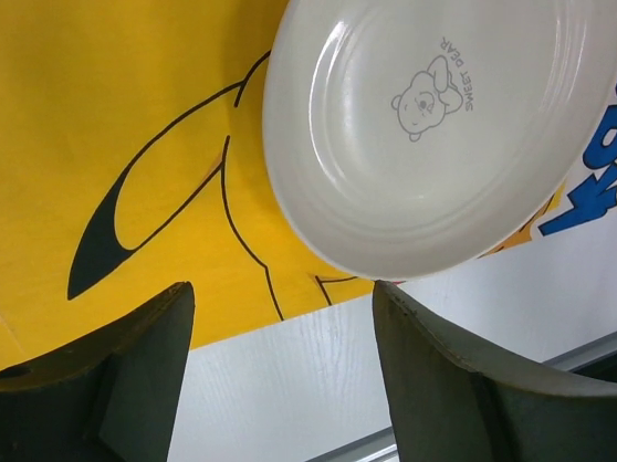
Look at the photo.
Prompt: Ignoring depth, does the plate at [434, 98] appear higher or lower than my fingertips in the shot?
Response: higher

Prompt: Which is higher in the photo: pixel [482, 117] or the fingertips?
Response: pixel [482, 117]

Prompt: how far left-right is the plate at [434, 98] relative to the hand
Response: right by 3.1 inches

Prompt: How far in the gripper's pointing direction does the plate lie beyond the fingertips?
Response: about 4.7 inches

